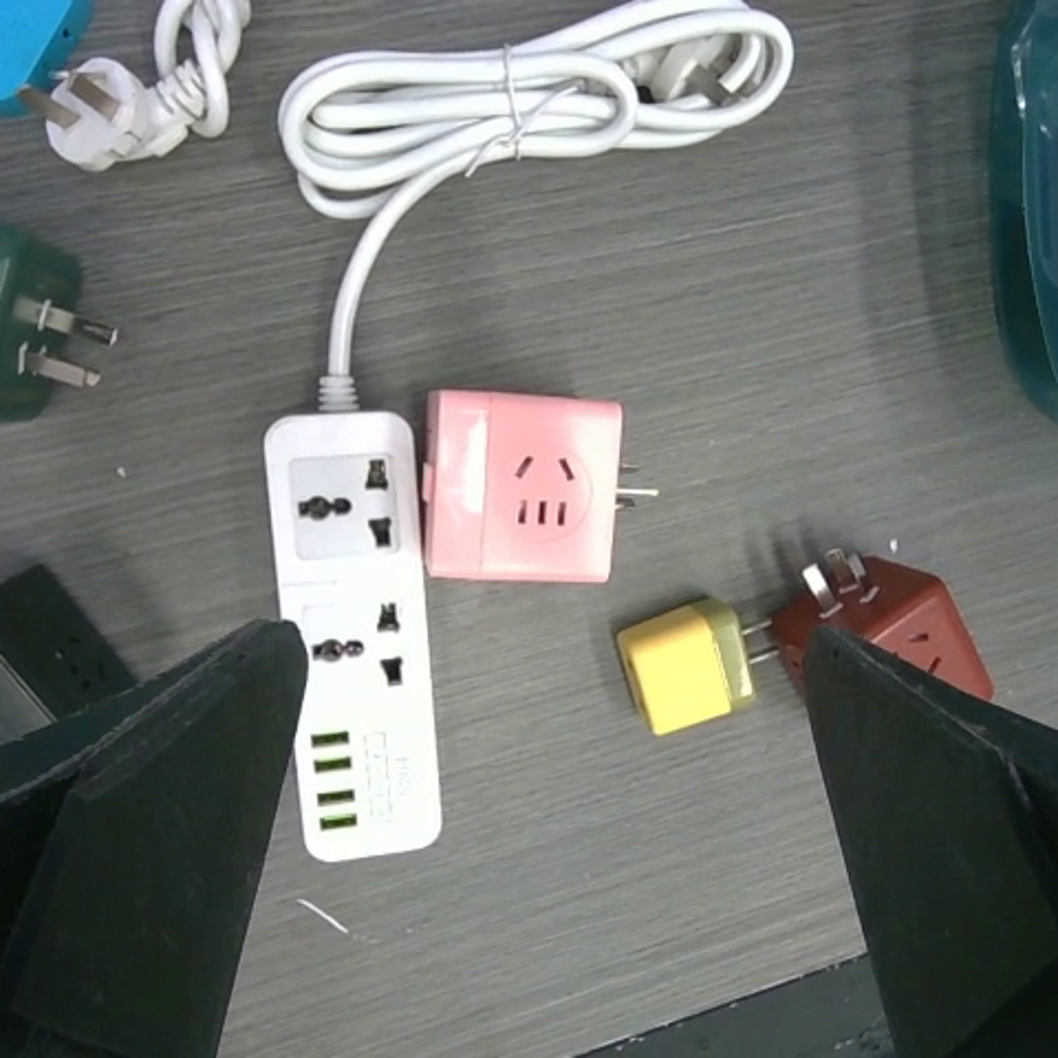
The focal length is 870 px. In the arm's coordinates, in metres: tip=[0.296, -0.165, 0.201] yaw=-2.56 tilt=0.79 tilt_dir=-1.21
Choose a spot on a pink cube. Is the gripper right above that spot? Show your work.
Pink cube: pixel (521, 486)
Where the gripper would land: (468, 547)
Error right in the picture ≈ 0.018 m
Error up in the picture ≈ 0.020 m
Picture right, in the arm's axes = (cos(yaw), sin(yaw)) = (cos(-2.56), sin(-2.56)) = (-0.836, -0.549)
Picture up, in the arm's axes = (-sin(yaw), cos(yaw)) = (0.549, -0.836)
Move = error right × picture right + error up × picture up = 0.018 × (-0.836, -0.549) + 0.020 × (0.549, -0.836) = (-0.004, -0.027) m
New position = tip + move = (0.296, -0.165) + (-0.004, -0.027) = (0.292, -0.192) m
Distance to move = √((-0.004)² + (-0.027)²) = 0.027 m
Lined up (within 0.02 m)? 0.027 ≥ 0.02, so no
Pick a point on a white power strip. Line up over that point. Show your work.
White power strip: pixel (355, 640)
Where the gripper would land: (468, 547)
Error right in the picture ≈ -0.036 m
Error up in the picture ≈ -0.034 m
Picture right, in the arm's axes = (cos(yaw), sin(yaw)) = (cos(-2.56), sin(-2.56)) = (-0.836, -0.549)
Picture up, in the arm's axes = (-sin(yaw), cos(yaw)) = (0.549, -0.836)
Move = error right × picture right + error up × picture up = -0.036 × (-0.836, -0.549) + (-0.034) × (0.549, -0.836) = (0.011, 0.048) m
New position = tip + move = (0.296, -0.165) + (0.011, 0.048) = (0.307, -0.117) m
Distance to move = √(0.011² + 0.048²) = 0.049 m
Lined up to begin with (within 0.02 m)? 0.049 ≥ 0.02, so no
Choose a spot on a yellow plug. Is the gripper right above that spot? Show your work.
Yellow plug: pixel (684, 666)
Where the gripper would land: (468, 547)
Error right in the picture ≈ 0.085 m
Error up in the picture ≈ -0.052 m
Picture right, in the arm's axes = (cos(yaw), sin(yaw)) = (cos(-2.56), sin(-2.56)) = (-0.836, -0.549)
Picture up, in the arm's axes = (-sin(yaw), cos(yaw)) = (0.549, -0.836)
Move = error right × picture right + error up × picture up = 0.085 × (-0.836, -0.549) + (-0.052) × (0.549, -0.836) = (-0.100, -0.003) m
New position = tip + move = (0.296, -0.165) + (-0.100, -0.003) = (0.196, -0.168) m
Distance to move = √((-0.100)² + (-0.003)²) = 0.100 m
Lined up (within 0.02 m)? 0.100 ≥ 0.02, so no
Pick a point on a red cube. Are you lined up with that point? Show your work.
Red cube: pixel (902, 629)
Where the gripper would land: (468, 547)
Error right in the picture ≈ 0.158 m
Error up in the picture ≈ -0.034 m
Picture right, in the arm's axes = (cos(yaw), sin(yaw)) = (cos(-2.56), sin(-2.56)) = (-0.836, -0.549)
Picture up, in the arm's axes = (-sin(yaw), cos(yaw)) = (0.549, -0.836)
Move = error right × picture right + error up × picture up = 0.158 × (-0.836, -0.549) + (-0.034) × (0.549, -0.836) = (-0.151, -0.058) m
New position = tip + move = (0.296, -0.165) + (-0.151, -0.058) = (0.145, -0.223) m
Distance to move = √((-0.151)² + (-0.058)²) = 0.162 m
Lined up (within 0.02 m)? 0.162 ≥ 0.02, so no
